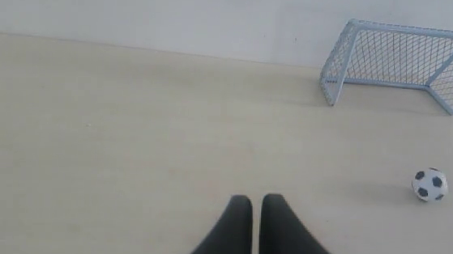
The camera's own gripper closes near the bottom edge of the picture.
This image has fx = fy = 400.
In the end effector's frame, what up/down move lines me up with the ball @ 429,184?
12.1 cm down
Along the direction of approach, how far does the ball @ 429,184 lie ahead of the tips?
27.0 cm
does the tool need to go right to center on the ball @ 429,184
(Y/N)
Y
